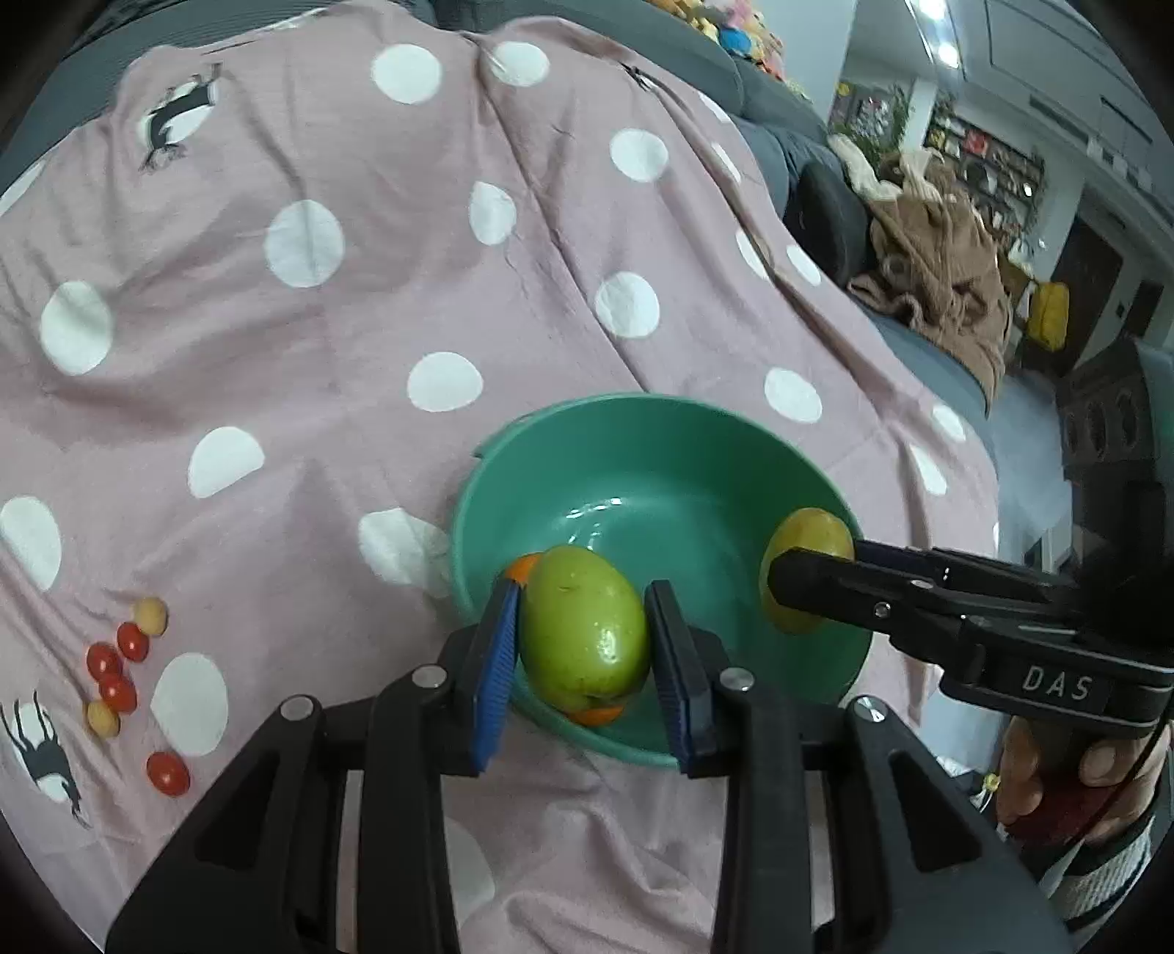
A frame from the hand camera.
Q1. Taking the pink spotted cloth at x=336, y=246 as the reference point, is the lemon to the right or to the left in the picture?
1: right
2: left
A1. 1

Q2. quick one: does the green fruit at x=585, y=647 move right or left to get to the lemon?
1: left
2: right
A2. 2

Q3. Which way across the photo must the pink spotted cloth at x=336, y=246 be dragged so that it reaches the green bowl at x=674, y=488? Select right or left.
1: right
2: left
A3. 1

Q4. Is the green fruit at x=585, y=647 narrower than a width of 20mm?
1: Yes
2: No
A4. 2

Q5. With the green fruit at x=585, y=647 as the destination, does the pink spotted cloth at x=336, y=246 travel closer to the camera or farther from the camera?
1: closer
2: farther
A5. 1

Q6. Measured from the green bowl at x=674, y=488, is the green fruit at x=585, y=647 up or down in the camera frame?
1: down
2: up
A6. 1

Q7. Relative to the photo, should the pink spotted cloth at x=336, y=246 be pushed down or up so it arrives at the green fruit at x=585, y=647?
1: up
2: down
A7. 2

